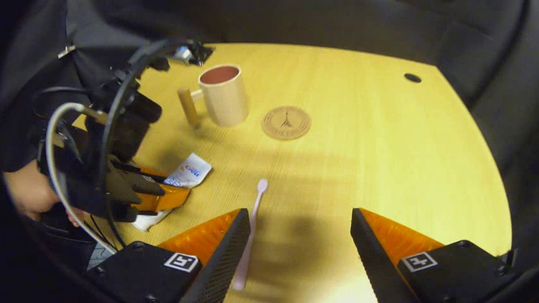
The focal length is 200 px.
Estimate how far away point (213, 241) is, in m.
0.090
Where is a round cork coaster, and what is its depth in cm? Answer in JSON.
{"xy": [285, 122], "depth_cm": 36.2}
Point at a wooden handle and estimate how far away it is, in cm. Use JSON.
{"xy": [183, 91], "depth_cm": 27.3}
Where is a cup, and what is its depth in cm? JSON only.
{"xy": [223, 93], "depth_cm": 30.7}
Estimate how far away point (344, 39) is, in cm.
57.6
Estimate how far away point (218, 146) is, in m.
0.322
